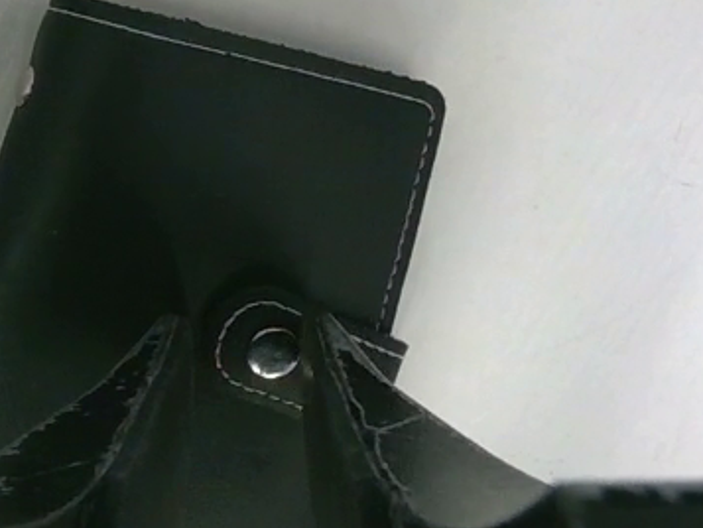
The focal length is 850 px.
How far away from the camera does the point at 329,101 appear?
0.152m

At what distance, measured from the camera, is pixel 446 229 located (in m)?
0.181

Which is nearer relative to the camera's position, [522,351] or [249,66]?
[249,66]

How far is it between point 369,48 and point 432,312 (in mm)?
58

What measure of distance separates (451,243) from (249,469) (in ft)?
0.205

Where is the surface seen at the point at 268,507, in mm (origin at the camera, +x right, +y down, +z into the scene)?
(-17, 48, 170)

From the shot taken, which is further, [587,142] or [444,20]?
[587,142]

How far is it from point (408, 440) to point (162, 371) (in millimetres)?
37

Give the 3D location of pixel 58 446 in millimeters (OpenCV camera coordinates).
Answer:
(-30, 19, 85)

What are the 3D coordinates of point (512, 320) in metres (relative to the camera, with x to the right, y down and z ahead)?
(0.035, 0.012, 0.195)

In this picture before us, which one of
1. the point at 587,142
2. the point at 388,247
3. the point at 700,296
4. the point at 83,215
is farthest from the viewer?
the point at 700,296

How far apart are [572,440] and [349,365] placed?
0.113m

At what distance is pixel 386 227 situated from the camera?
16.4cm

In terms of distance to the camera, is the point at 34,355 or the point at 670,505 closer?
the point at 670,505

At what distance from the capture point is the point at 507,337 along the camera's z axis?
0.195m

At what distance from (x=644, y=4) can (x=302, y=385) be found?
11.0 centimetres

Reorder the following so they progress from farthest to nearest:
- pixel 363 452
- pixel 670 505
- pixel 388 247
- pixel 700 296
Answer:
pixel 700 296 → pixel 388 247 → pixel 363 452 → pixel 670 505

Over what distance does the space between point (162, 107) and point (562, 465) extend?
0.435 ft

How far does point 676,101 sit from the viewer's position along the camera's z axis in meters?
0.197

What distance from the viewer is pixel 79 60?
13.4 cm

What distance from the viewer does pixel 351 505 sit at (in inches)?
2.75

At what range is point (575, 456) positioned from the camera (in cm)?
21.4

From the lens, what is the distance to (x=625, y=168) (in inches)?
7.72
